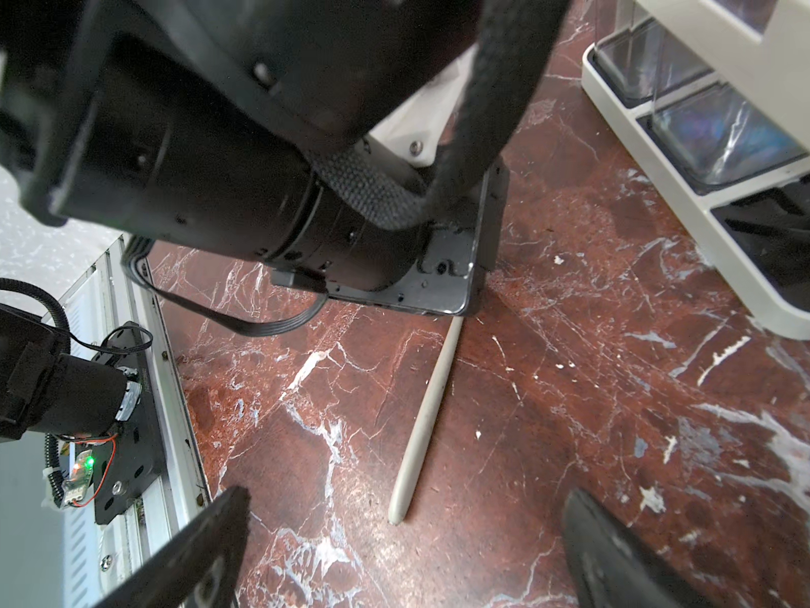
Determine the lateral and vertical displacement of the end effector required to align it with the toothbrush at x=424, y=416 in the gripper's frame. Right by 0.5 in, down by 2.5 in.
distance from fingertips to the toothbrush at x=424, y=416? 4.6 in.
